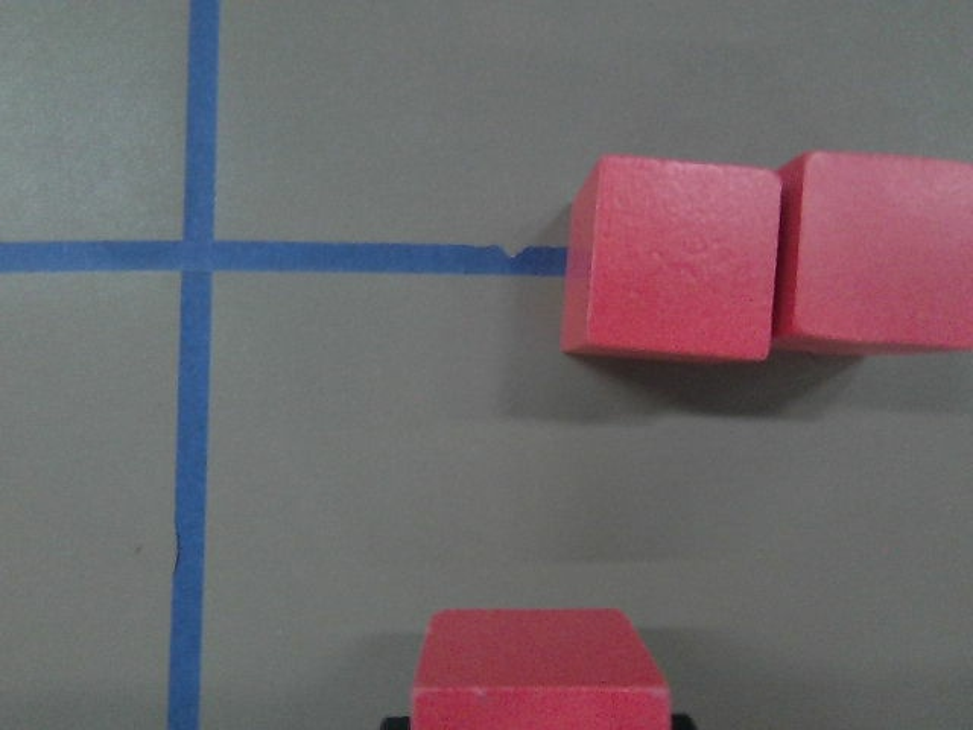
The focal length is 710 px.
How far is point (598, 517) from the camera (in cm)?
23.7
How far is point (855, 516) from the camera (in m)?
0.24
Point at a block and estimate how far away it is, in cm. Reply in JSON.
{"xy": [674, 239], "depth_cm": 19.2}
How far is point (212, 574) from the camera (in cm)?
23.2
